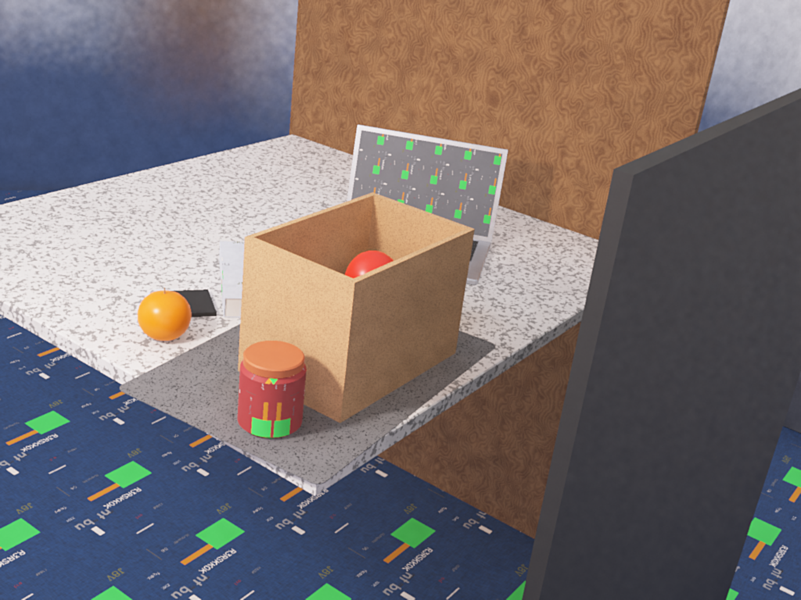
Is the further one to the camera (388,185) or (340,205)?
(388,185)

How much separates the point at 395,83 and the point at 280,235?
1028 mm

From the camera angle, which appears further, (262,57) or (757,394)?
(262,57)

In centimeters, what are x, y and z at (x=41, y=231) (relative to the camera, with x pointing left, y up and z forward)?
(67.9, 13.0, 191.0)

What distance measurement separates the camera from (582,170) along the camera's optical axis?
2176 millimetres

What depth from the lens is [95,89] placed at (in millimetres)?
4192

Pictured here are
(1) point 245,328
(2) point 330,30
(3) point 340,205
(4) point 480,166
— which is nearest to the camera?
(1) point 245,328

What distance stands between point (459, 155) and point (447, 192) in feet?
0.264

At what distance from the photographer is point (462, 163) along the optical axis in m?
2.065

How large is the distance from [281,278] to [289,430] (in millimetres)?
213

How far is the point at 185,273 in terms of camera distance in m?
1.817

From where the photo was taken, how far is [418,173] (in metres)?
2.085

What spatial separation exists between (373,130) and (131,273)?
1.957 feet

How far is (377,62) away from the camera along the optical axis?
2.419m

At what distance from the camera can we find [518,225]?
7.312 feet

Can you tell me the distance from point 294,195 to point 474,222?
0.423 m

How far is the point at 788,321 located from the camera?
174.3 cm

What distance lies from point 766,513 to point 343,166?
1.494m

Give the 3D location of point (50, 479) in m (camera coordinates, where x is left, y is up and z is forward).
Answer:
(0.886, -0.454, 2.553)

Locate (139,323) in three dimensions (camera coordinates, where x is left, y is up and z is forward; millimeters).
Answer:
(404, -37, 1560)

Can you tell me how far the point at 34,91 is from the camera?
13.529 ft

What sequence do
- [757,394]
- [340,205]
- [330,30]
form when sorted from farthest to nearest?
[330,30], [757,394], [340,205]
